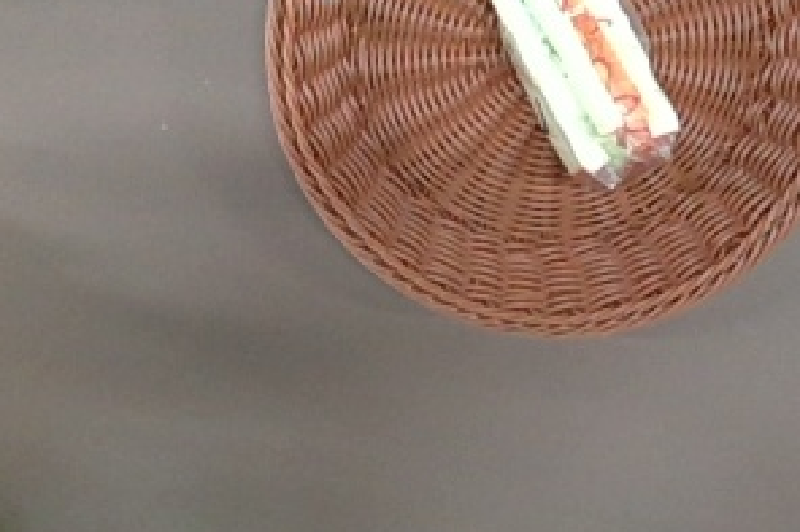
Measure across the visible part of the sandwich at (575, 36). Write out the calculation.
True span ≈ 5.2 cm
Edges: (517, 65), (624, 13)
Span in pixels = √((624 - 517)² + (65 - 13)²) = 119 px
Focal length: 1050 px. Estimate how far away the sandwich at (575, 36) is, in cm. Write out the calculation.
Depth = focal length · true span / span in pixels = 1050 · 5.2 / 119 = 45.9 cm
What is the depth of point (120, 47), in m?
0.576
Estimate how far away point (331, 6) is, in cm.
53.5
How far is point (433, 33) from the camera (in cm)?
55.1
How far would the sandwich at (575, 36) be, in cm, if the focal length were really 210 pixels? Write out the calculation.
Depth = focal length · true span / span in pixels = 210 · 5.2 / 119 = 9.2 cm
